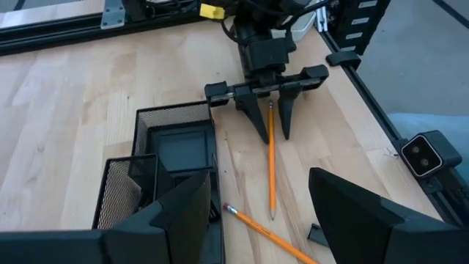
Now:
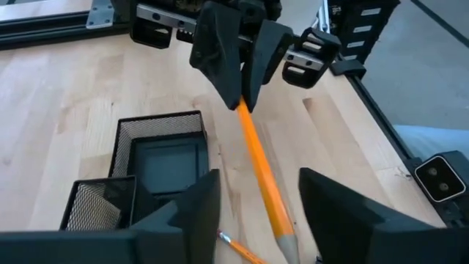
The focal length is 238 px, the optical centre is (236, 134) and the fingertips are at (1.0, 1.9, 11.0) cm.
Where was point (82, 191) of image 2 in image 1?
[113, 167]
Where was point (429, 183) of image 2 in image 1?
[413, 160]
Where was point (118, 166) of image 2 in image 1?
[138, 150]
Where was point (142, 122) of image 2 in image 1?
[157, 112]
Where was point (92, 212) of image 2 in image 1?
[121, 185]
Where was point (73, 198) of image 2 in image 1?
[106, 173]
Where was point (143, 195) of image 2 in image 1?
[162, 172]
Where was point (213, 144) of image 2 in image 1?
[220, 131]
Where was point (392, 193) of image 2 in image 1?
[380, 170]
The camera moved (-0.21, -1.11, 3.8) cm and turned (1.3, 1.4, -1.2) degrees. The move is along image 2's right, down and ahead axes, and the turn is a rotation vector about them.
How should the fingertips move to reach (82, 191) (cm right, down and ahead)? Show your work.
In image 1: (113, 167)
Lens distortion: small
Without the rotation = (113, 167) rotated by (-1.3, -1.4, 1.2) degrees = (104, 170)
Shift in x = 104 − 82 = 22 px
Pixels from centre = 104 − 236 = -132 px
Depth = (focal length × move right − pixels from centre × move ahead) ÷ shift = (238 × (-0.21) − (-132) × 3.8) ÷ 22 = (-49.98 − (-501.6)) ÷ 22 = 451.62 ÷ 22 = 20.5 cm
Right of the camera = (x − centre x) × depth ÷ focal length = (82 − 236) × 20.5 ÷ 238 = -13.3 cm
Down from the camera = (y − centre y) × depth ÷ focal length = (191 − 134) × 20.5 ÷ 238 = 4.9 cm
From the fingertips = (right, down, depth) − fingertips = (-13.3, 4.9, 20.5) − (1.0, 1.9, 11.0) = (-14.3, 3.0, 9.5) cm
If I closed now, would that point be between the fingertips? no
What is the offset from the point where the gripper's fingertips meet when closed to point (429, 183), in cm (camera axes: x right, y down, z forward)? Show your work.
In image 1: (413, 160)
Lens distortion: small
Without the rotation = (413, 160) rotated by (-1.3, -1.4, 1.2) degrees = (404, 169)
Shift in x = 404 − 429 = -25 px
Pixels from centre = 404 − 236 = 168 px
Depth = (focal length × move right − pixels from centre × move ahead) ÷ shift = (238 × (-0.21) − 168 × 3.8) ÷ (-25) = (-49.98 − 638.4) ÷ (-25) = -688.38 ÷ (-25) = 27.5 cm
Right of the camera ≈ 22.7 cm
Down from the camera ≈ 5.8 cm
From the fingertips = (right, down, depth) − fingertips = (22.7, 5.8, 27.5) − (1.0, 1.9, 11.0) = (21.7, 3.9, 16.5) cm
If I closed now, would that point be between the fingertips? no
